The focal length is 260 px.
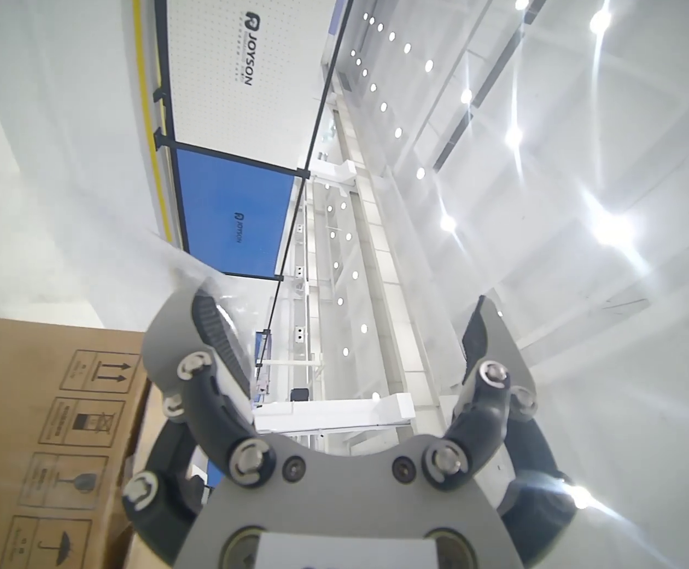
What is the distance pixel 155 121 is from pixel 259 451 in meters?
2.524

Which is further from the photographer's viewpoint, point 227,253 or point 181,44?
point 227,253

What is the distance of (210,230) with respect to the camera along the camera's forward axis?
2.656 m

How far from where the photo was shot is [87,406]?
0.181 meters

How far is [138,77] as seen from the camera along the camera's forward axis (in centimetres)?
149.3

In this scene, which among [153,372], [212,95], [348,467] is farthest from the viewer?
[212,95]

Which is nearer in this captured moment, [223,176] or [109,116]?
[109,116]

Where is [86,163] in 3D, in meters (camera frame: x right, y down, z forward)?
(-1.263, -0.588, 1.213)

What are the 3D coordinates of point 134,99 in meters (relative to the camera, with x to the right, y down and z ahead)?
(-1.286, -1.131, 1.519)

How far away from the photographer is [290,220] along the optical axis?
9.033 ft

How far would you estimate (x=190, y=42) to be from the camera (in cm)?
151.3

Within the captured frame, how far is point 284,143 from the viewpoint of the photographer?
2.091 meters

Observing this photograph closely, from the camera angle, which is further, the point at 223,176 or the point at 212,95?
the point at 223,176

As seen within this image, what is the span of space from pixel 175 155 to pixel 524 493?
265.4 cm

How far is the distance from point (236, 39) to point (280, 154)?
2.526 ft

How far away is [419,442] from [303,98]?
2.290 m

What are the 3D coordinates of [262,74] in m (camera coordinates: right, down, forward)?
(-0.555, -1.410, 1.702)

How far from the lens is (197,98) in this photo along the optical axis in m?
1.762

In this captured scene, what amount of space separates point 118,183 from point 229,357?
205.2cm

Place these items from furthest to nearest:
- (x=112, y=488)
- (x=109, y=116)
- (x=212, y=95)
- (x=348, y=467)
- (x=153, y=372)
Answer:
(x=212, y=95), (x=109, y=116), (x=112, y=488), (x=153, y=372), (x=348, y=467)

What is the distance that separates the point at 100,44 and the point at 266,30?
896 millimetres

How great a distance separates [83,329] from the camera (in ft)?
0.694

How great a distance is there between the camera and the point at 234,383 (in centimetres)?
8.7
